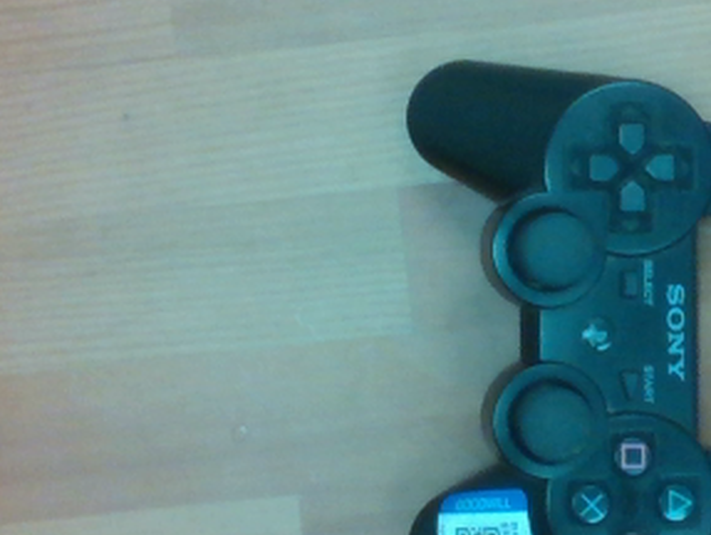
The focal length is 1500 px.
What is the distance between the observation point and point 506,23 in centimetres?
40.7

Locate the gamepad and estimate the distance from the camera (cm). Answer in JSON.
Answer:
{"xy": [578, 402], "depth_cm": 34.6}

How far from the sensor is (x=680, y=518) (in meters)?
0.35

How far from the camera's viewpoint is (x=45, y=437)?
0.42 meters

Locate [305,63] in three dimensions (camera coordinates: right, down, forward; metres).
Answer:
(-0.013, -0.056, 0.414)

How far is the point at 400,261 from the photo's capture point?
413 millimetres

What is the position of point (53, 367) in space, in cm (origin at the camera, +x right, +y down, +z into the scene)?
(-8.2, 2.8, 42.5)

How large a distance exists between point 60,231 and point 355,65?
9.3cm

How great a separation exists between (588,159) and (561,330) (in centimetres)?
4.1

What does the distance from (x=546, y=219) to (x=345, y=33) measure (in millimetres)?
97

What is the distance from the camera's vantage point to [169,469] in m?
0.42

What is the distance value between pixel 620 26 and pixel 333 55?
0.08 metres

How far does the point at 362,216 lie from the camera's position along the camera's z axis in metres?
0.41

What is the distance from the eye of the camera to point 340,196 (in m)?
0.41

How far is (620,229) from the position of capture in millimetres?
349
